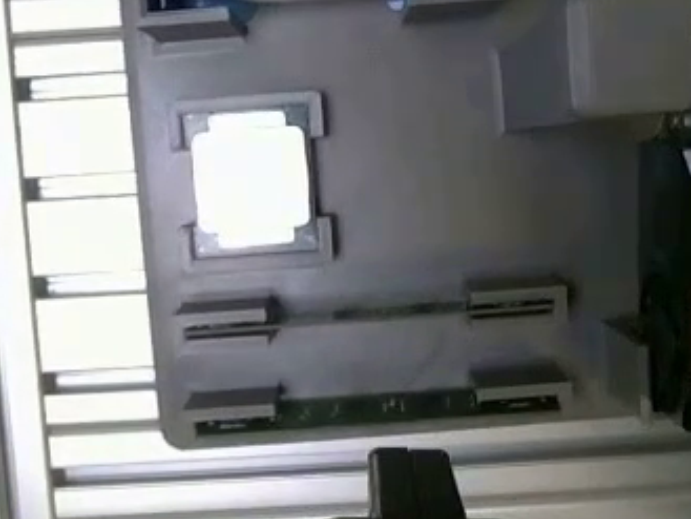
* **depth reading for the ram at (370,402):** 32.7 cm
* **depth at the tray at (391,171):** 31.9 cm
* **straight-line distance the tray at (391,171) to the ram at (370,402):** 9.1 cm
* **lens-to-pixel (106,473) distance:** 34.7 cm
* **depth reading for pixel (463,38):** 31.3 cm
* **estimated 3D distance, pixel (106,473) to pixel (87,320):** 6.5 cm
